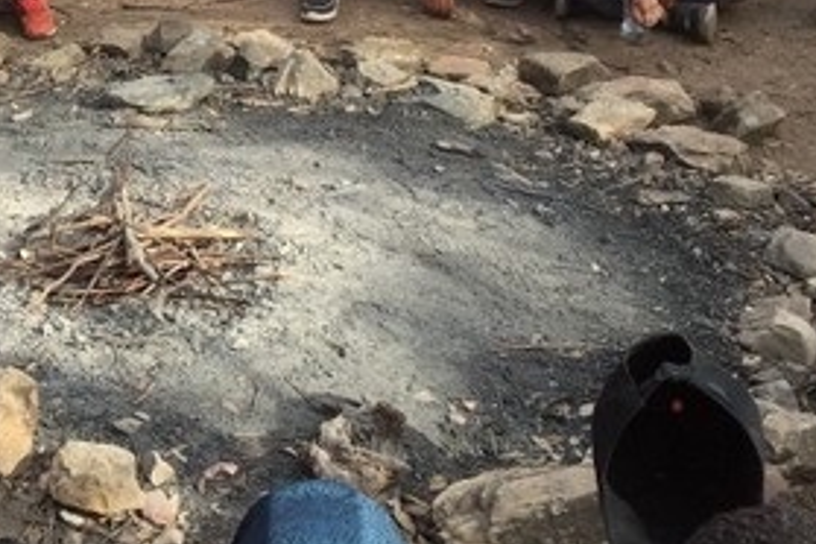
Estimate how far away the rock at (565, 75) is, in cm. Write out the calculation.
Edge pixels: (517, 73), (604, 73)
Actual span ≈ 25.7 cm
Span in the image = 604 - 517 = 87 px
Focal length ≈ 1860 px
Depth = focal length × actual span / span in the image = 1860 × 25.7 / 87 = 549.4 cm
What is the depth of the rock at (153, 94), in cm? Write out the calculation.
Edge pixels: (102, 96), (214, 93)
Actual span ≈ 31.6 cm
Span in the image = √((214 - 102)² + (96 - 93)²) = 112 px
Depth = focal length × actual span / span in the image = 1860 × 31.6 / 112 = 524.8 cm
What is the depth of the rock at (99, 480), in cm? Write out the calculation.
Edge pixels: (44, 480), (141, 480)
Actual span ≈ 19.4 cm
Span in the image = 141 - 44 = 97 px
Depth = focal length × actual span / span in the image = 1860 × 19.4 / 97 = 372.0 cm
